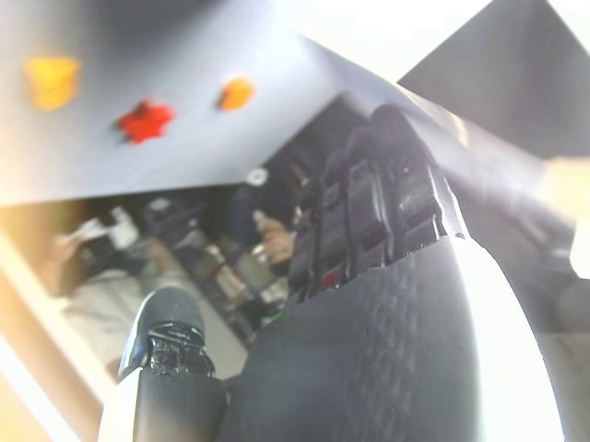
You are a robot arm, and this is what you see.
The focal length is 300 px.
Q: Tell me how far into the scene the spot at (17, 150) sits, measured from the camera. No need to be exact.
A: That's 28 centimetres.
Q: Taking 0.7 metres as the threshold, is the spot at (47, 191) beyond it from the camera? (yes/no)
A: no
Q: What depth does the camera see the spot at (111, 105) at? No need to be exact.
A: Roughly 31 centimetres from the viewpoint.
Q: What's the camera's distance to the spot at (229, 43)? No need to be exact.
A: Close to 34 centimetres.
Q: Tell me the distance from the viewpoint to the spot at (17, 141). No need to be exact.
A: That's 27 centimetres.
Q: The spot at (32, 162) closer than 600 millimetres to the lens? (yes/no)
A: yes
